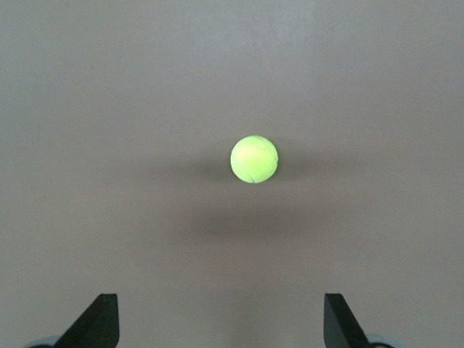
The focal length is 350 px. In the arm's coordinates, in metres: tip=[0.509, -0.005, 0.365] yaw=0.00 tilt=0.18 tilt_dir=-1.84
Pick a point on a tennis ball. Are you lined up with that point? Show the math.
Tennis ball: at (254, 154)
Where the gripper would land: (248, 151)
Error right in the picture ~ 0.009 m
Error up in the picture ~ -0.004 m
Picture right, in the arm's axes = (cos(yaw), sin(yaw)) = (cos(0.00), sin(0.00)) = (1.000, 0.000)
Picture up, in the arm's axes = (-sin(yaw), cos(yaw)) = (0.000, 1.000)
Move = error right * picture right + error up * picture up = 0.009 * (1.000, 0.000) + (-0.004) * (0.000, 1.000) = (0.009, -0.004) m
Target = tip + move = (0.509, -0.005) + (0.009, -0.004) = (0.518, -0.009) m
Length of the move = sqrt(0.009**2 + (-0.004)**2) = 0.010 m
Lined up (within 0.02 m)? 0.010 < 0.02, so yes
